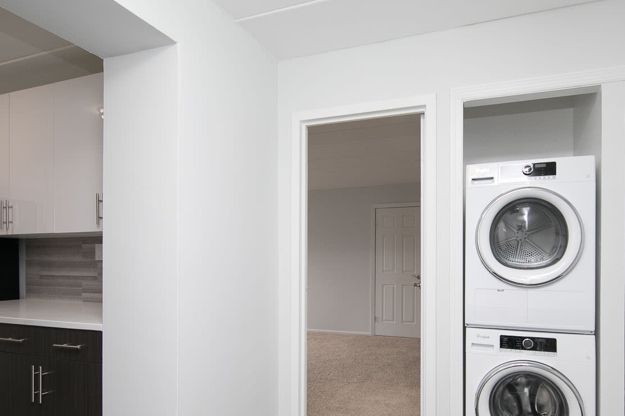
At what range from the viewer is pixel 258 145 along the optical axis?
246 centimetres

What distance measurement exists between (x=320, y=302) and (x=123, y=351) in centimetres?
517

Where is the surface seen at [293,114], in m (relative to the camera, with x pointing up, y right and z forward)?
(0.54, -0.08, 2.62)

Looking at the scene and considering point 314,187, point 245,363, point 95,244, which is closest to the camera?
point 245,363

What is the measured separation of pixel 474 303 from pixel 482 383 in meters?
0.42

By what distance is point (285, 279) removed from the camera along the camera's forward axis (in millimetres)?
2507

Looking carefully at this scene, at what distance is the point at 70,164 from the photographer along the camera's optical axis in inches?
106

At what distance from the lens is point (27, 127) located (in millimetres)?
2922

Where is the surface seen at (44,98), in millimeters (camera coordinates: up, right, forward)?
(618, -1567, 2862)

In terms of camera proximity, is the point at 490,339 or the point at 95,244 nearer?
the point at 490,339

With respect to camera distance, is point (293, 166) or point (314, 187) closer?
point (293, 166)

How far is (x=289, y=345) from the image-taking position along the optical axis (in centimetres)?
243

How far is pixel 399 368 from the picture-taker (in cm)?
434

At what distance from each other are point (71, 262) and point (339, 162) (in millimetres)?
3098

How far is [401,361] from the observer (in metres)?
4.63

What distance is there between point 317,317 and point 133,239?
208 inches

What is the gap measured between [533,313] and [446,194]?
77 cm

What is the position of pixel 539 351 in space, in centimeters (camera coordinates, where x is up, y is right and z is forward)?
(-72, 114, 177)

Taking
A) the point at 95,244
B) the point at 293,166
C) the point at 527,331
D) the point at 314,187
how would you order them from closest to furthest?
1. the point at 527,331
2. the point at 293,166
3. the point at 95,244
4. the point at 314,187

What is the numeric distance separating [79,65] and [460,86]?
96.3 inches

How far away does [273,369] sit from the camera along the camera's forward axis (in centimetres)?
242

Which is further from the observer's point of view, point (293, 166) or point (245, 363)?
point (293, 166)

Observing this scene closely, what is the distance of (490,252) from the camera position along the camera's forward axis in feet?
6.37
